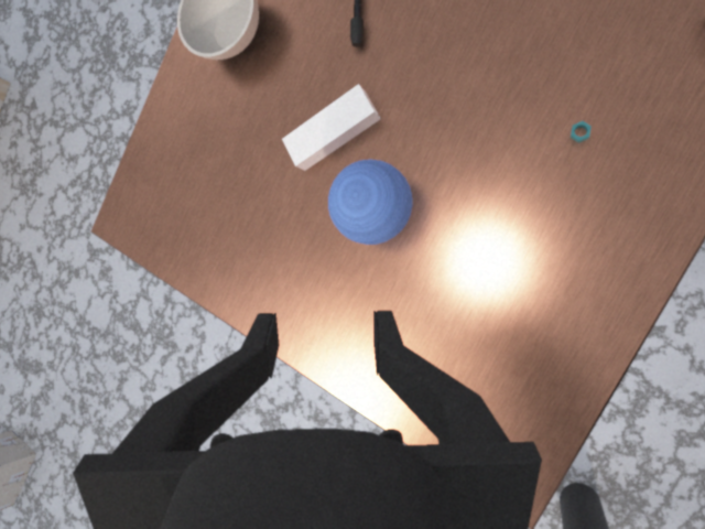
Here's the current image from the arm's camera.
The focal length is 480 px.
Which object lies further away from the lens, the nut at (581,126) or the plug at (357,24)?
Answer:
The plug
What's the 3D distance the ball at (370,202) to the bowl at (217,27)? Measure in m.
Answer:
Approx. 0.272 metres
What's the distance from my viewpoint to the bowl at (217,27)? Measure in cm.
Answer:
Approx. 47.8 centimetres
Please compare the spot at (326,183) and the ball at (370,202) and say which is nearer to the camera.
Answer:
The ball at (370,202)
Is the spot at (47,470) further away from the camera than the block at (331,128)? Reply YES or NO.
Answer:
YES
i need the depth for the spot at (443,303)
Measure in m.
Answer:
Approx. 0.390 metres
